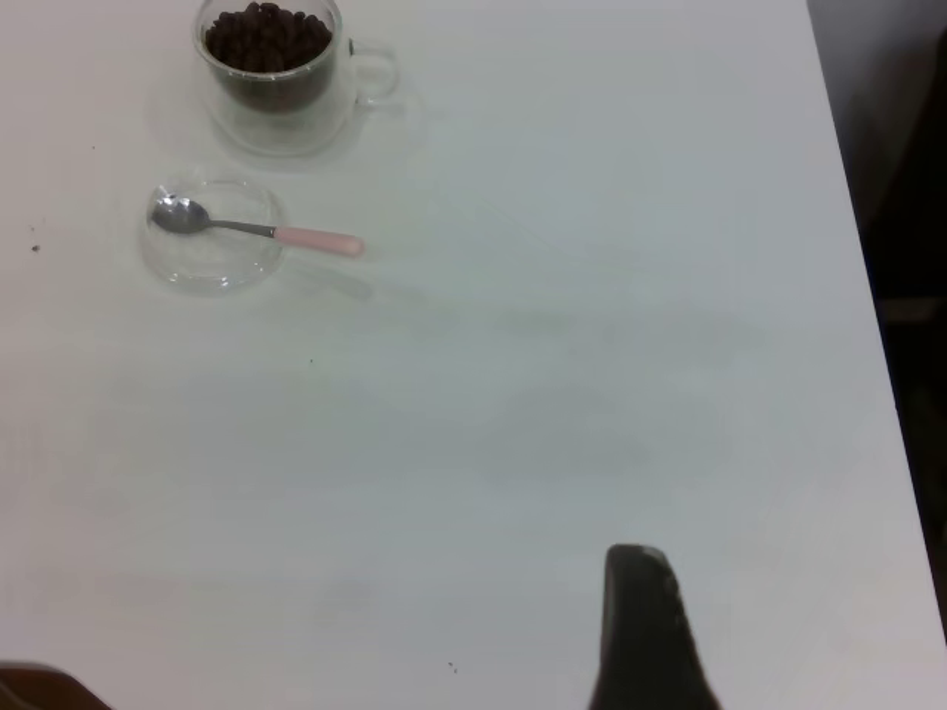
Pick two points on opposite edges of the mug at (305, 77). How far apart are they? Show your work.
Physical size: about 13.5 cm
Edge pixels: (199, 77), (397, 77)
Size in the image = 397 - 199 = 198 px
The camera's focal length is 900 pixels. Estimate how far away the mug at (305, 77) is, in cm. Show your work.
Depth = focal length * physical size / size in the image = 900 * 13.5 / 198 = 61.4 cm
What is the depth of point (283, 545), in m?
0.469
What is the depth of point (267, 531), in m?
0.472
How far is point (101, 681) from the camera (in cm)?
43.4
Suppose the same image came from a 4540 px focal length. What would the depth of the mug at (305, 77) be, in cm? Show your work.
Depth = focal length * physical size / size in the image = 4540 * 13.5 / 198 = 309.5 cm
